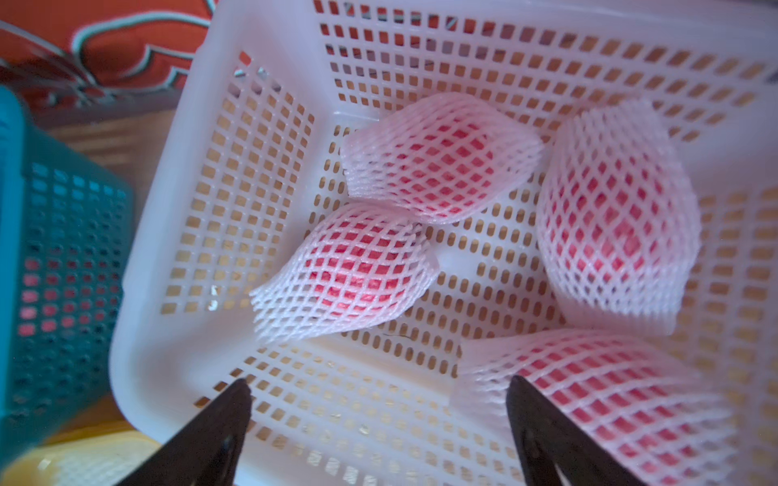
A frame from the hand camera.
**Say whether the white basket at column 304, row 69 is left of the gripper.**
Yep

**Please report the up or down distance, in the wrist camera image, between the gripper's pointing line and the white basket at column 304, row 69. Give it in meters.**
Up by 0.101 meters

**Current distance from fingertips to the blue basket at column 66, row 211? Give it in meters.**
0.294 meters

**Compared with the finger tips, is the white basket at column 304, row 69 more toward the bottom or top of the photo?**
Top

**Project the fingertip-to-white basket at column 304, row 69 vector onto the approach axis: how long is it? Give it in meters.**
0.176 meters

